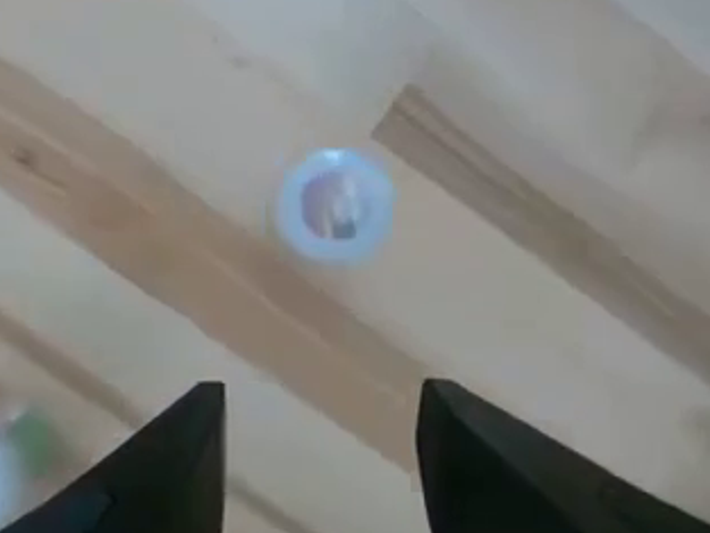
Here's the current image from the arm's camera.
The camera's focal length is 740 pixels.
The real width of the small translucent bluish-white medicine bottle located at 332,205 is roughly 4.1 centimeters.
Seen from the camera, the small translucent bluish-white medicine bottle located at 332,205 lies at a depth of 26.5 centimeters.
